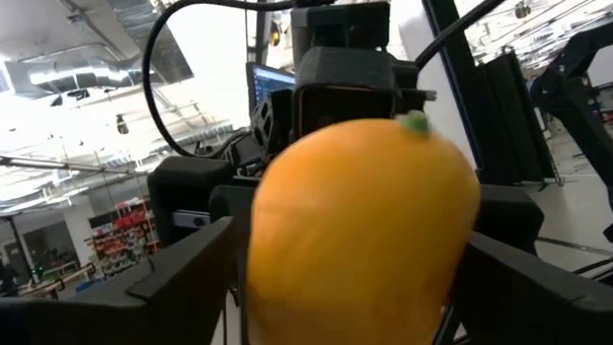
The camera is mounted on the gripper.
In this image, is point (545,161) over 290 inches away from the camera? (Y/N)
N.
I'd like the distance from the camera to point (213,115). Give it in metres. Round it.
4.47 metres.
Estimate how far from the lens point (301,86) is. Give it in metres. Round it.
0.15 metres.
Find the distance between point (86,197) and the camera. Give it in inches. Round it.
170 inches.
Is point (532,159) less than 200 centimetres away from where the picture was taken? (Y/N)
N.
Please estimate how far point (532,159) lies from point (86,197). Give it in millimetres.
5624 millimetres.
